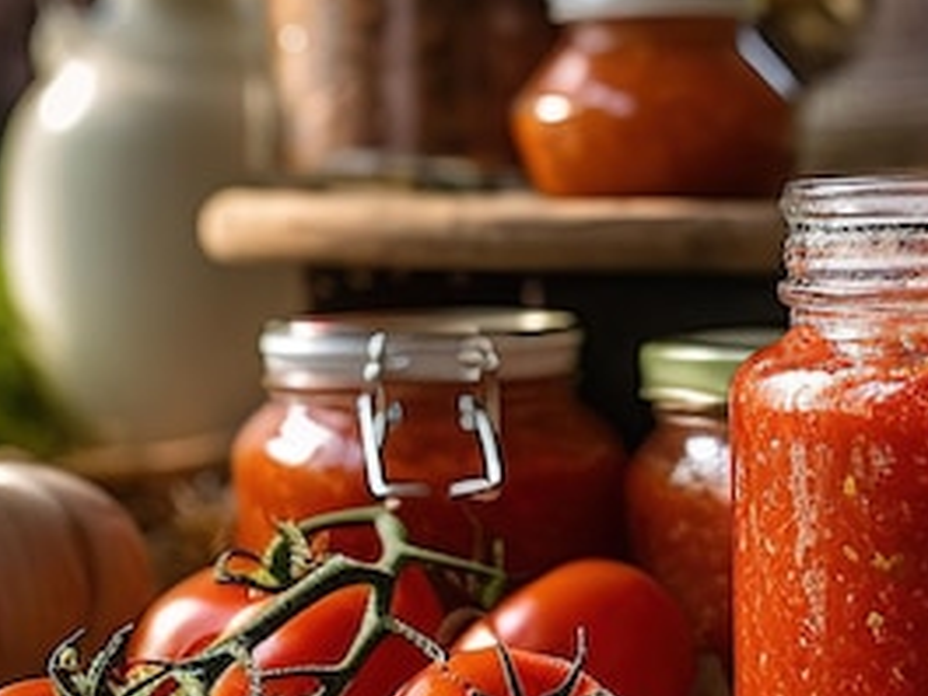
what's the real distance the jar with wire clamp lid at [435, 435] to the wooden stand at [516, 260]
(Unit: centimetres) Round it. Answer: 7 centimetres.
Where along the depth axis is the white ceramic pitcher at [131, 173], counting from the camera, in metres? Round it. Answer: 1.06 metres.
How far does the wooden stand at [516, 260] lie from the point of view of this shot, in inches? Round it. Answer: 38 inches.
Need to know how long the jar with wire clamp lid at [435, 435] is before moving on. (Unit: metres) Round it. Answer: 0.08 metres.
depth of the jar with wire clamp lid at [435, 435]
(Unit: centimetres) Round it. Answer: 90 centimetres.
